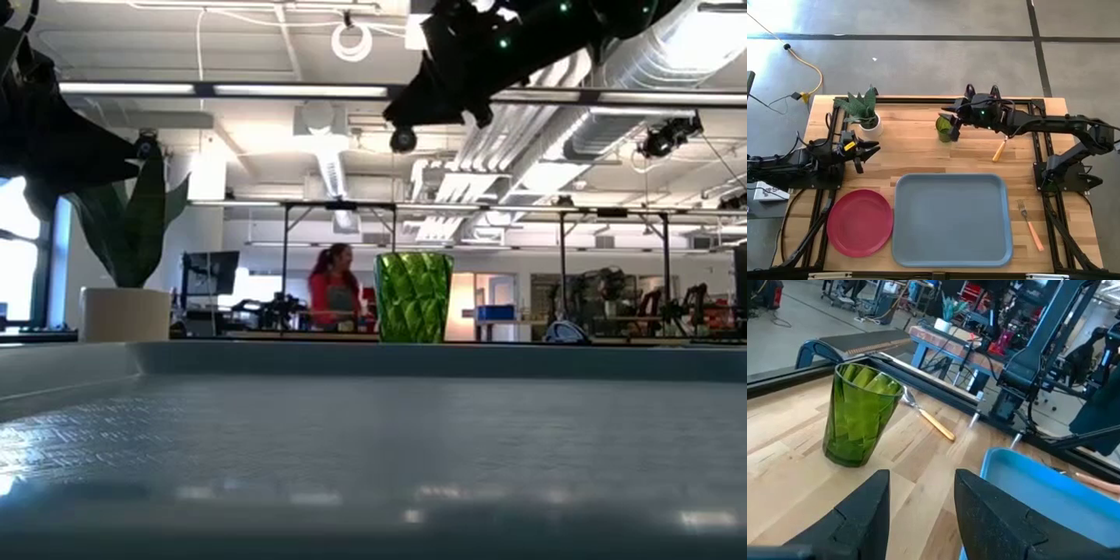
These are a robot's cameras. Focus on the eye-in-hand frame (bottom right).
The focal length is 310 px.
* **side offset from the jaws to the cup at x=860, y=417 (centimetres):** 5 left
* **forward distance from the fingertips along the gripper's pointing direction to the cup at x=860, y=417 (centimetres):** 26
